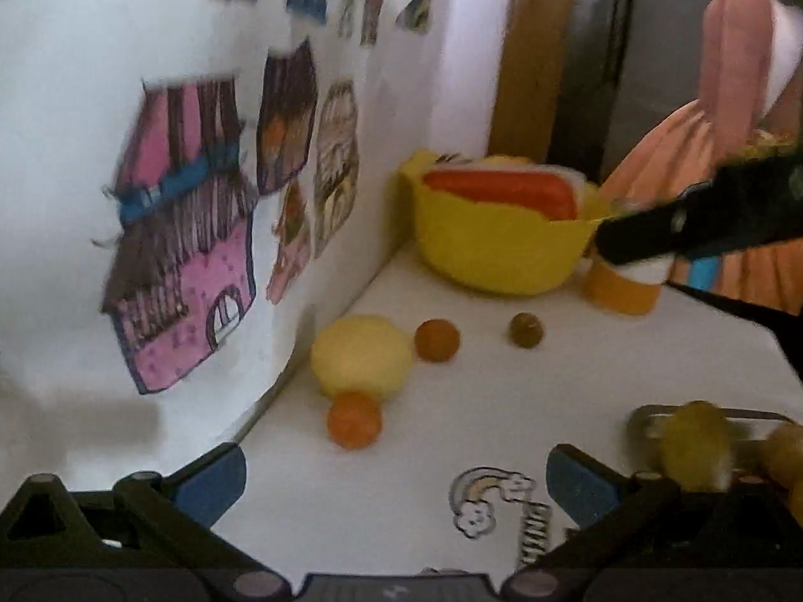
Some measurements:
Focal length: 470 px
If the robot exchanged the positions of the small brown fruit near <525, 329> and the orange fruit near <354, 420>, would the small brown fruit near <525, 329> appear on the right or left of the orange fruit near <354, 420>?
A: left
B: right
A: left
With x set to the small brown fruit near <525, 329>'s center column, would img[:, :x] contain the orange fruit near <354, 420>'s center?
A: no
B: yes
B: yes
